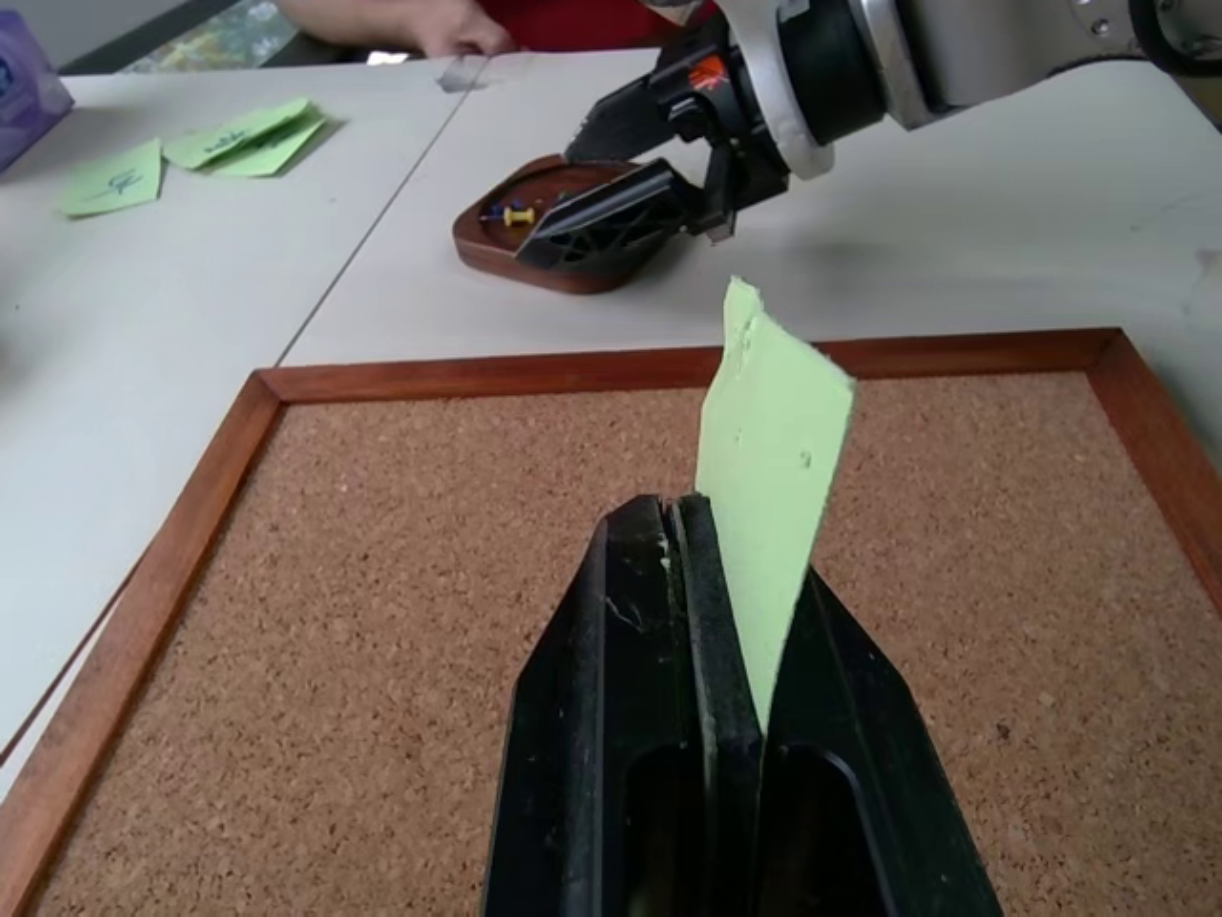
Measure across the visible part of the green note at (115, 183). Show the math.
Physical span ≈ 5.8 cm
Endpoints: (60, 203), (160, 167)
Apparent span = √((160 − 60)² + (203 − 167)²) = 106 px
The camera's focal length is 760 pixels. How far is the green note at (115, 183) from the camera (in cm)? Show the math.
Distance from the camera = focal length × physical span / apparent span = 760 × 5.8 / 106 = 41.6 cm
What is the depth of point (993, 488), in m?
0.21
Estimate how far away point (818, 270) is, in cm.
29.4
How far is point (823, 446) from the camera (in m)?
0.06
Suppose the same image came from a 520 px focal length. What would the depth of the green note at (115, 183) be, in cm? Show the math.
Distance from the camera = focal length × physical span / apparent span = 520 × 5.8 / 106 = 28.5 cm
